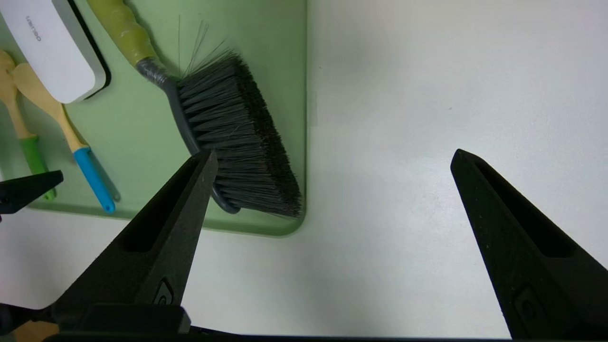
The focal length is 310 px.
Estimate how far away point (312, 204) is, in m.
0.31
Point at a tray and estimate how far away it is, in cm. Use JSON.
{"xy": [123, 122], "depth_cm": 33.0}
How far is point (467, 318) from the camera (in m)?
0.30
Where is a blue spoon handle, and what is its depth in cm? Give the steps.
Position in the image: (81, 155)
Edge pixels: (80, 148), (108, 213)
Apparent size = √((108 − 80)² + (213 − 148)²) = 71 px
Real size ≈ 7.7 cm
Depth = focal length × real size / apparent size = 310 × 7.7 / 71 = 33.6 cm
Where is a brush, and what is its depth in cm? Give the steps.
Position in the image: (222, 118)
Edge pixels: (174, 120), (249, 71)
Apparent size = √((249 − 174)² + (120 − 71)²) = 90 px
Real size ≈ 7.9 cm
Depth = focal length × real size / apparent size = 310 × 7.9 / 90 = 27.2 cm
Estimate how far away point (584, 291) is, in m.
0.07
